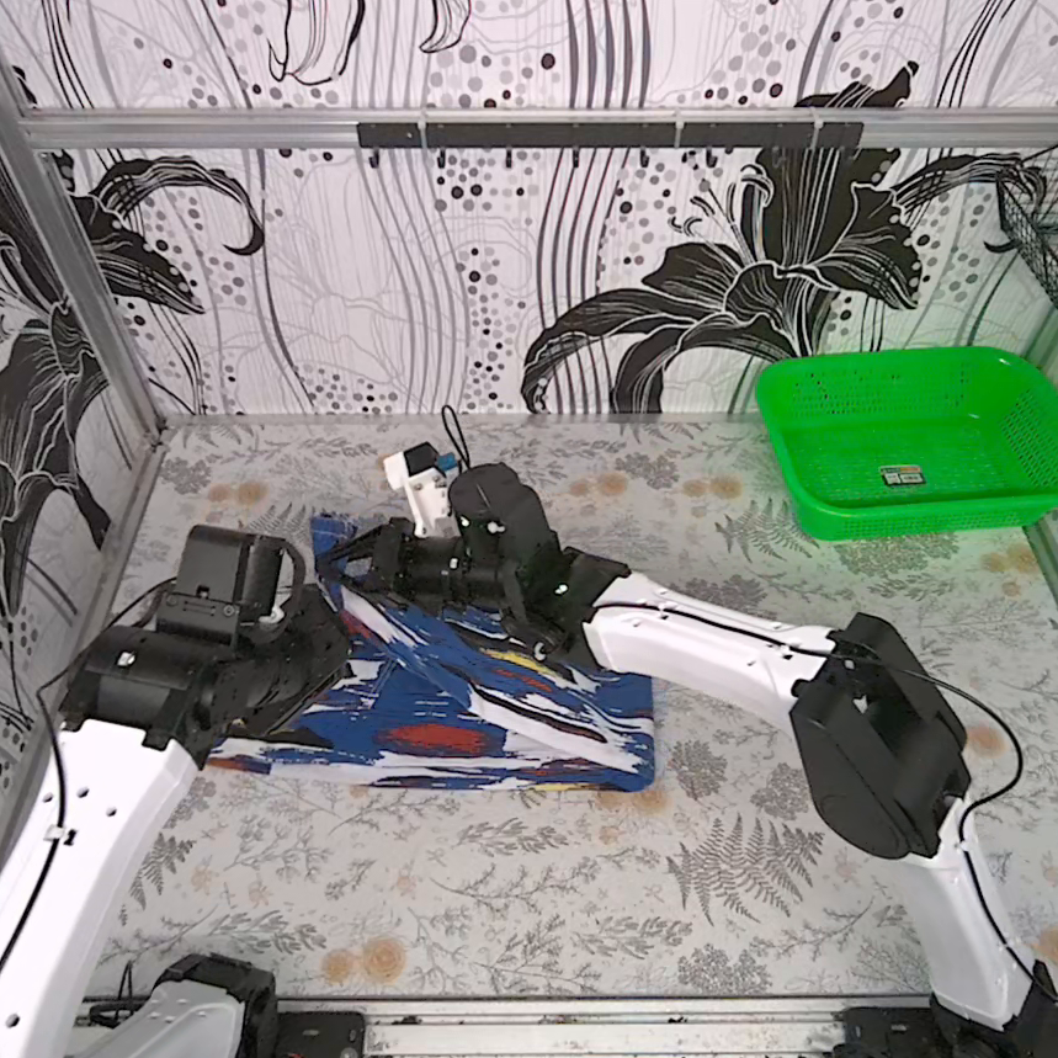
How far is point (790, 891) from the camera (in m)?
0.845
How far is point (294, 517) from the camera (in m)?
1.133
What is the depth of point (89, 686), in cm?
49.2
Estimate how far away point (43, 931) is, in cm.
41.8
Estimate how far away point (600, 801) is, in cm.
89.9
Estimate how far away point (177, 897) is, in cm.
84.8
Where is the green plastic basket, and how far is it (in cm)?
(860, 448), 119.4 cm
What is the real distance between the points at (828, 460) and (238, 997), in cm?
90.7
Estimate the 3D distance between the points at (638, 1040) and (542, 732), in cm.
27.0
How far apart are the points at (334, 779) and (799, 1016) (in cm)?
48.2
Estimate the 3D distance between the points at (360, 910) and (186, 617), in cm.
42.3
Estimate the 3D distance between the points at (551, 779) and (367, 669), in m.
0.229
